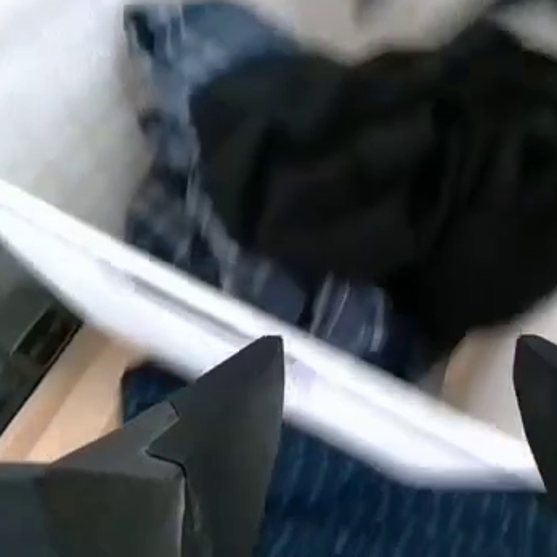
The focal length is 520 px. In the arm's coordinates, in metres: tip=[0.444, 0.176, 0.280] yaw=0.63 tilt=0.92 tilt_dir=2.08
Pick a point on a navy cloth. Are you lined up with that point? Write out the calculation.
Navy cloth: at (339, 511)
Going straight down, the gripper lands at: (305, 503)
Offset right in the picture ≈ 0.019 m
Offset up in the picture ≈ -0.004 m
Picture right, in the arm's axes = (cos(yaw), sin(yaw)) = (cos(0.63), sin(0.63)) = (0.808, 0.589)
Picture up, in the arm's axes = (-sin(yaw), cos(yaw)) = (-0.589, 0.808)
Move = offset right × picture right + offset up × picture up = 0.019 × (0.808, 0.589) + (-0.004) × (-0.589, 0.808) = (0.018, 0.008) m
Goal = tip + move = (0.444, 0.176) + (0.018, 0.008) = (0.462, 0.184) m
Distance to move = √(0.018² + 0.008²) = 0.01970 m
Lined up (within 0.02 m)? 0.01970 < 0.02, so yes
